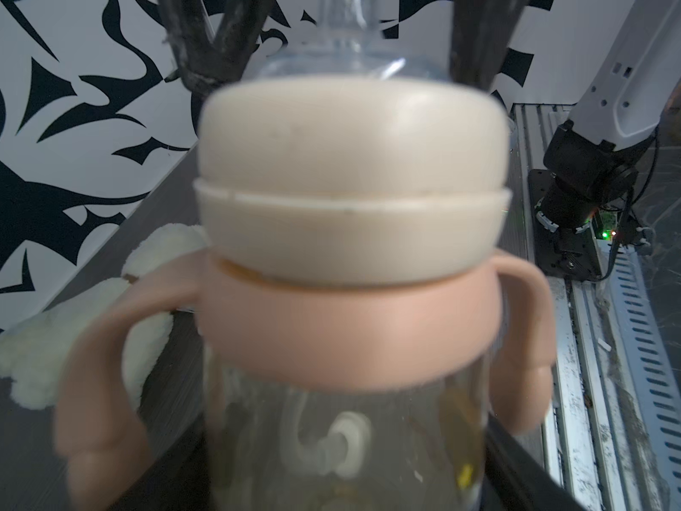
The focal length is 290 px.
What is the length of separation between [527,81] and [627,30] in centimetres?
39.6

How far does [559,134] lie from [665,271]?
0.228m

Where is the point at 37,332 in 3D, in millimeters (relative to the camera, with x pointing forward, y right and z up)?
(294, -312, -74)

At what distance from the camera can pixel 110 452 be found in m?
0.066

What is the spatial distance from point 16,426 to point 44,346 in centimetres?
17.6

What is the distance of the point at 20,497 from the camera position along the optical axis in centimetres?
31.4

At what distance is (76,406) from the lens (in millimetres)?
61

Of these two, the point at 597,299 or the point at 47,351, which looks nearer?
the point at 47,351

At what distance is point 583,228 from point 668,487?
273 mm

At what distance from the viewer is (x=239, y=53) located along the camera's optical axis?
0.099 m

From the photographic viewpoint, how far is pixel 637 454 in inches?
10.92

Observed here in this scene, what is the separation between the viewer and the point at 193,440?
0.233ft

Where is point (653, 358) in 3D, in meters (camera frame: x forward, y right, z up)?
(0.320, 0.345, -0.106)

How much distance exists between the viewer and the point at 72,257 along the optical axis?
1.661 feet

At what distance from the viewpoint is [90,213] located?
20.48 inches

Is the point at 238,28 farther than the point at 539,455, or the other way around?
the point at 539,455

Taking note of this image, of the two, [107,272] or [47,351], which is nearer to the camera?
[47,351]

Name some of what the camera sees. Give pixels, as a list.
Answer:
- clear amber-tinted bottle (320,442)
